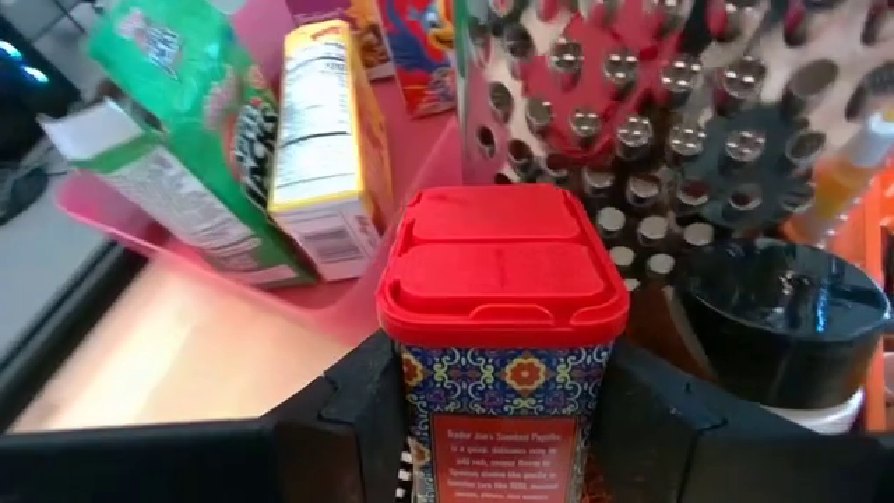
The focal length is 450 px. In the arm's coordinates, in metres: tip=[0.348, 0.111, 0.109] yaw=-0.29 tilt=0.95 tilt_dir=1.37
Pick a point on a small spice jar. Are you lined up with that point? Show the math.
Small spice jar: at (499, 302)
Spot straight below the gripper: (492, 335)
Offset right in the picture ≈ 0.002 m
Offset up in the picture ≈ -0.010 m (measured in the arm's xy plane; from this camera angle, the point appears above the landing spot)
Picture right, in the arm's axes = (cos(yaw), sin(yaw)) = (cos(-0.29), sin(-0.29)) = (0.958, -0.286)
Picture up, in the arm's axes = (-sin(yaw), cos(yaw)) = (0.286, 0.958)
Move = offset right · picture right + offset up · picture up = 0.002 · (0.958, -0.286) + (-0.010) · (0.286, 0.958) = (-0.001, -0.010) m
Goal = tip + move = (0.348, 0.111) + (-0.001, -0.010) = (0.347, 0.101) m
Length of the move = √((-0.001)² + (-0.010)²) = 0.010 m
Lined up (within 0.02 m)? 0.010 < 0.02, so yes
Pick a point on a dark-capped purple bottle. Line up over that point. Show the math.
Dark-capped purple bottle: at (796, 315)
Spot straight below the gripper: (492, 335)
Offset right in the picture ≈ 0.067 m
Offset up in the picture ≈ -0.001 m
Picture right, in the arm's axes = (cos(yaw), sin(yaw)) = (cos(-0.29), sin(-0.29)) = (0.958, -0.286)
Picture up, in the arm's axes = (-sin(yaw), cos(yaw)) = (0.286, 0.958)
Move = offset right · picture right + offset up · picture up = 0.067 · (0.958, -0.286) + (-0.001) · (0.286, 0.958) = (0.064, -0.020) m
Goal = tip + move = (0.348, 0.111) + (0.064, -0.020) = (0.412, 0.091) m
Length of the move = √(0.064² + (-0.020)²) = 0.067 m
Lined up before moving (within 0.02 m)? 0.067 ≥ 0.02, so no
